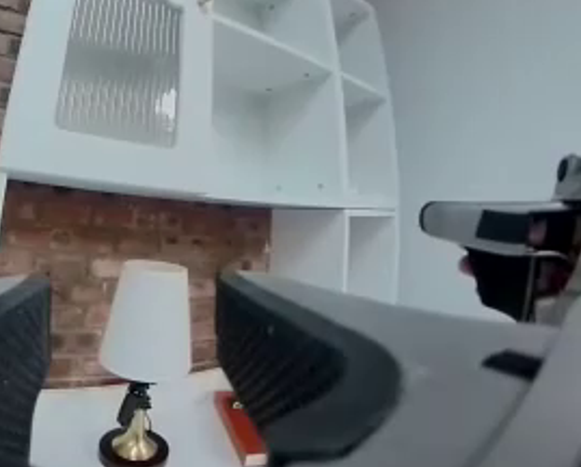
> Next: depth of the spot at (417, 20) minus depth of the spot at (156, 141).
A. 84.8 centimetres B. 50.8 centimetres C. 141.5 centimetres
A. 84.8 centimetres
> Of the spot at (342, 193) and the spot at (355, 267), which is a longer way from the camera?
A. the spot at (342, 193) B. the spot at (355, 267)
B. the spot at (355, 267)
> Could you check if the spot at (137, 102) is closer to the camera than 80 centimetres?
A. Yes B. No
A. Yes
